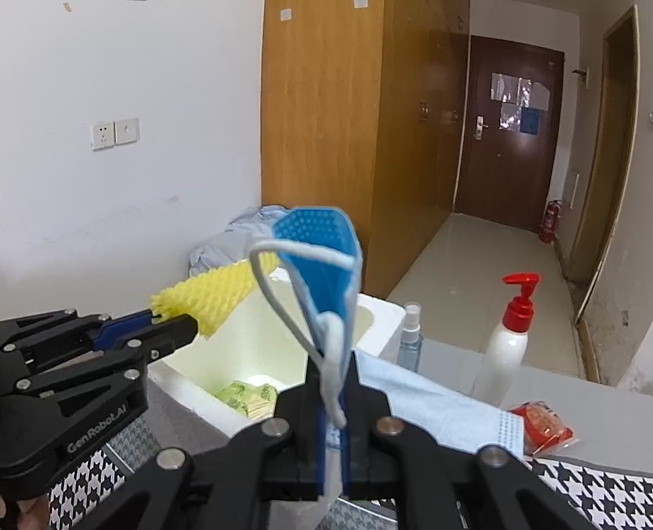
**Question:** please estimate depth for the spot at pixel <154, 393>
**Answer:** about 0.20 meters

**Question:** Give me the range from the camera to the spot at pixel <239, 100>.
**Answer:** about 1.34 meters

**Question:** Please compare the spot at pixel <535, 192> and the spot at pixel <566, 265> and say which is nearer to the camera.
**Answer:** the spot at pixel <566, 265>

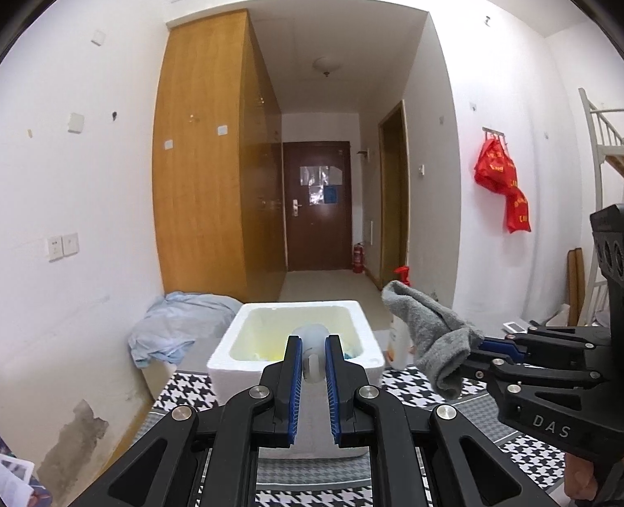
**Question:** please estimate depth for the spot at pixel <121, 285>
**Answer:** about 1.02 meters

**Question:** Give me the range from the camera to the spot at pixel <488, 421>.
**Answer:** about 0.26 meters

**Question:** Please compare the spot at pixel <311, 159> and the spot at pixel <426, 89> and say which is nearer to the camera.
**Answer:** the spot at pixel <426, 89>

